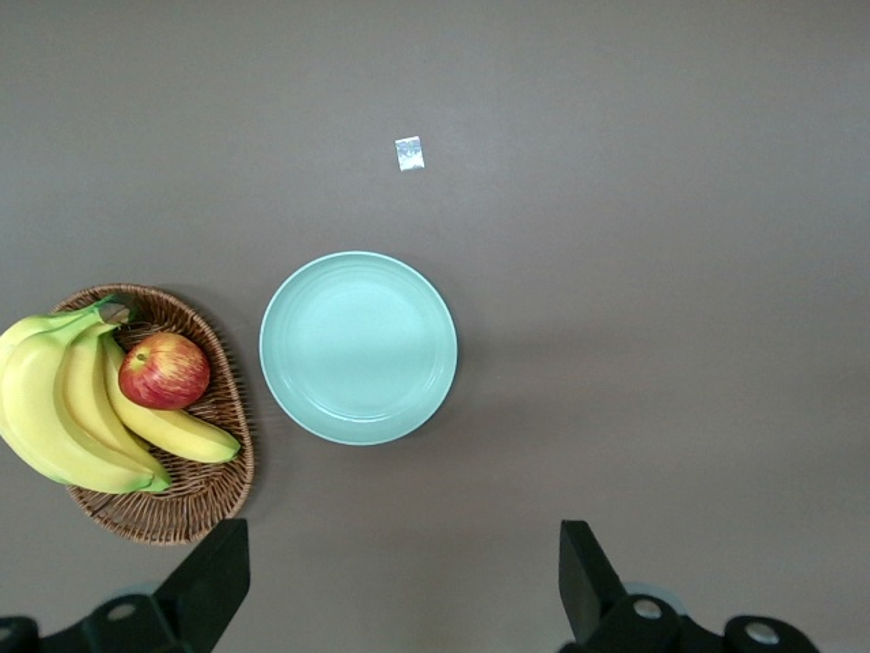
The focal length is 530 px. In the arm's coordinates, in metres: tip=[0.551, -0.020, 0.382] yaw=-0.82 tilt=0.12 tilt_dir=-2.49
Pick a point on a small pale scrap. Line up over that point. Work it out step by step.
Small pale scrap: pixel (409, 154)
Going straight down, the gripper lands at: (433, 318)
Offset right in the picture ≈ -0.019 m
Offset up in the picture ≈ 0.161 m
Picture right, in the arm's axes = (cos(yaw), sin(yaw)) = (cos(-0.82), sin(-0.82)) = (0.682, -0.731)
Picture up, in the arm's axes = (-sin(yaw), cos(yaw)) = (0.731, 0.682)
Move = offset right × picture right + offset up × picture up = -0.019 × (0.682, -0.731) + 0.161 × (0.731, 0.682) = (0.105, 0.124) m
Target = tip + move = (0.551, -0.020) + (0.105, 0.124) = (0.656, 0.104) m
Distance to move = √(0.105² + 0.124²) = 0.162 m
Lined up already (within 0.02 m)? 0.162 ≥ 0.02, so no
